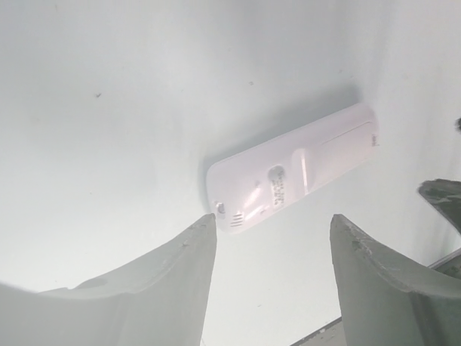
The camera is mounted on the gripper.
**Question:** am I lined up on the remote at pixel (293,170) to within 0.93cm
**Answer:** No.

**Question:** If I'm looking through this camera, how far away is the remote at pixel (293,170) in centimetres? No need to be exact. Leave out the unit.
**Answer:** 20

